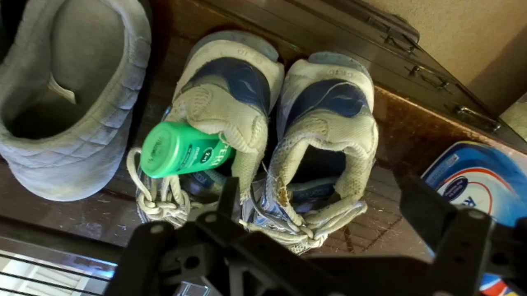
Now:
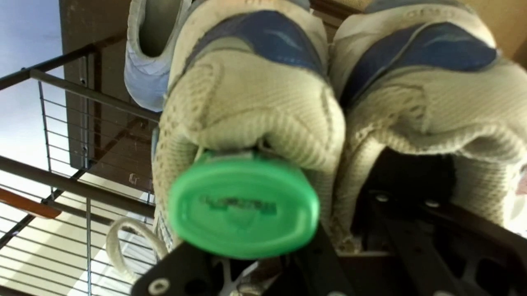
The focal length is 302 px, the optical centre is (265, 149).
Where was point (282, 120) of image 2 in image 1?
moved
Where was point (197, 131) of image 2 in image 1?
moved
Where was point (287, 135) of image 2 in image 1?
moved
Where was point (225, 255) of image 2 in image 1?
on the gripper
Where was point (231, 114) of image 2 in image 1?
moved
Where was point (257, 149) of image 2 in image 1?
moved
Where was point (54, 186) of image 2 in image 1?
out of view
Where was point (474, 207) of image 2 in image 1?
moved
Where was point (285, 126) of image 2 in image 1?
moved
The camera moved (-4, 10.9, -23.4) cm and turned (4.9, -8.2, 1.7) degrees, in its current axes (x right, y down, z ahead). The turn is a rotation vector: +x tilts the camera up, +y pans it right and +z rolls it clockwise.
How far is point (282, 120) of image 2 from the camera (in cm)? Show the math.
In image 1: it moved, so can't triangulate
Estimated depth ~ 8.2 cm
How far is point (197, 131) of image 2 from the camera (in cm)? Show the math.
In image 1: it moved, so can't triangulate
Estimated depth ~ 8.4 cm
